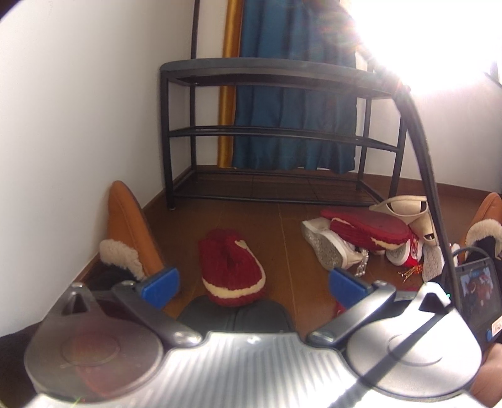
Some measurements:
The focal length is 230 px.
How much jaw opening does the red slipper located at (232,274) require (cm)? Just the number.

11.0

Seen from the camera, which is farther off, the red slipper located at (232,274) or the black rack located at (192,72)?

black rack

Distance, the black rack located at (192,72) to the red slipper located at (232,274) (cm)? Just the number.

57.8

